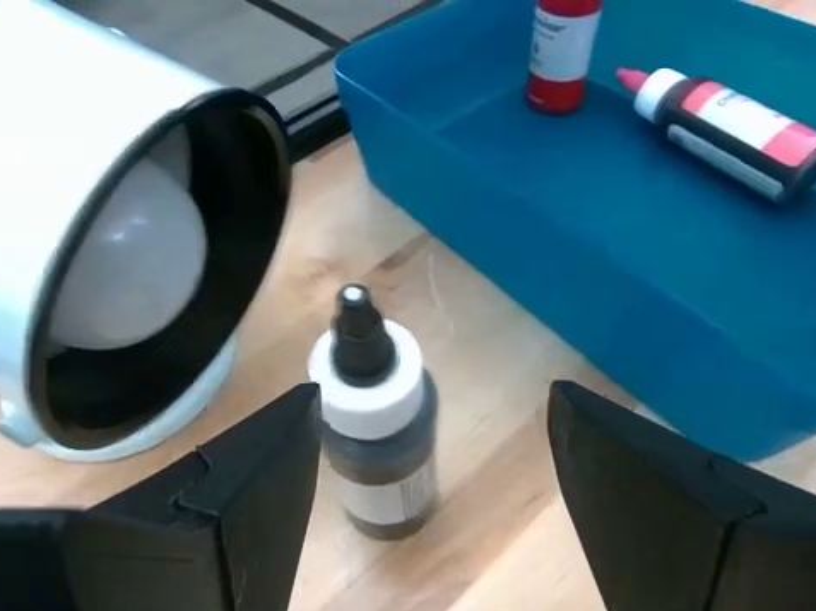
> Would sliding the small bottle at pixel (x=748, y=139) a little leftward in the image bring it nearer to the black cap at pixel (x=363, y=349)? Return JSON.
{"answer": "yes"}
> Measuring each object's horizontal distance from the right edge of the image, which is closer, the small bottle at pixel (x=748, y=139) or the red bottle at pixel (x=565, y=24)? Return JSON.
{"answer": "the small bottle"}
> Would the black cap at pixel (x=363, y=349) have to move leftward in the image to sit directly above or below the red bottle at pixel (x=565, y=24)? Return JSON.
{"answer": "no"}
